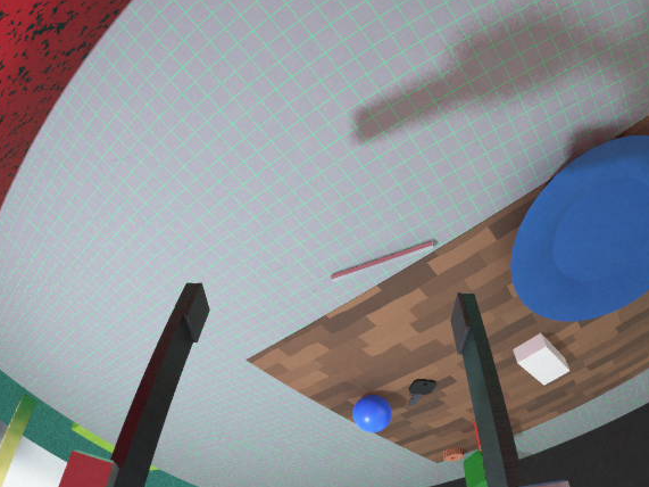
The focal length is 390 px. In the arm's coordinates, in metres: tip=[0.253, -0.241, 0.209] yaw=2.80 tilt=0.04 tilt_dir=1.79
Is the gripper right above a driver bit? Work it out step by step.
Driver bit: at (382, 261)
Going straight down, the gripper lands at: (338, 169)
Gap right in the picture ≈ 0.031 m
Gap up in the picture ≈ -0.067 m
Picture right, in the arm's axes = (cos(yaw), sin(yaw)) = (cos(2.80), sin(2.80)) = (-0.942, 0.335)
Picture up, in the arm's axes = (-sin(yaw), cos(yaw)) = (-0.335, -0.942)
Move = gap right × picture right + gap up × picture up = 0.031 × (-0.942, 0.335) + (-0.067) × (-0.335, -0.942) = (-0.007, 0.073) m
Target = tip + move = (0.253, -0.241) + (-0.007, 0.073) = (0.246, -0.168) m
Length of the move = √((-0.007)² + 0.073²) = 0.073 m
Lined up (within 0.02 m)? 0.073 ≥ 0.02, so no
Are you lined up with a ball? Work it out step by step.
Ball: at (372, 413)
Going straight down, the gripper lands at: (338, 169)
Gap right in the picture ≈ 0.032 m
Gap up in the picture ≈ -0.240 m
Picture right, in the arm's axes = (cos(yaw), sin(yaw)) = (cos(2.80), sin(2.80)) = (-0.942, 0.335)
Picture up, in the arm's axes = (-sin(yaw), cos(yaw)) = (-0.335, -0.942)
Move = gap right × picture right + gap up × picture up = 0.032 × (-0.942, 0.335) + (-0.240) × (-0.335, -0.942) = (0.050, 0.237) m
Target = tip + move = (0.253, -0.241) + (0.050, 0.237) = (0.303, -0.004) m
Length of the move = √(0.050² + 0.237²) = 0.242 m
Lined up (within 0.02 m)? 0.242 ≥ 0.02, so no
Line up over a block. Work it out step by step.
Block: at (541, 358)
Going straight down, the gripper lands at: (338, 169)
Gap right in the picture ≈ 0.189 m
Gap up in the picture ≈ -0.175 m
Picture right, in the arm's axes = (cos(yaw), sin(yaw)) = (cos(2.80), sin(2.80)) = (-0.942, 0.335)
Picture up, in the arm's axes = (-sin(yaw), cos(yaw)) = (-0.335, -0.942)
Move = gap right × picture right + gap up × picture up = 0.189 × (-0.942, 0.335) + (-0.175) × (-0.335, -0.942) = (-0.119, 0.228) m
Target = tip + move = (0.253, -0.241) + (-0.119, 0.228) = (0.134, -0.013) m
Length of the move = √((-0.119)² + 0.228²) = 0.257 m
Lined up before moving (within 0.02 m)? 0.257 ≥ 0.02, so no
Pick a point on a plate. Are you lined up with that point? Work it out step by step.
Plate: at (605, 229)
Going straight down, the gripper lands at: (338, 169)
Gap right in the picture ≈ 0.201 m
Gap up in the picture ≈ -0.034 m
Picture right, in the arm's axes = (cos(yaw), sin(yaw)) = (cos(2.80), sin(2.80)) = (-0.942, 0.335)
Picture up, in the arm's axes = (-sin(yaw), cos(yaw)) = (-0.335, -0.942)
Move = gap right × picture right + gap up × picture up = 0.201 × (-0.942, 0.335) + (-0.034) × (-0.335, -0.942) = (-0.178, 0.099) m
Target = tip + move = (0.253, -0.241) + (-0.178, 0.099) = (0.075, -0.142) m
Length of the move = √((-0.178)² + 0.099²) = 0.204 m
Lined up (within 0.02 m)? 0.204 ≥ 0.02, so no
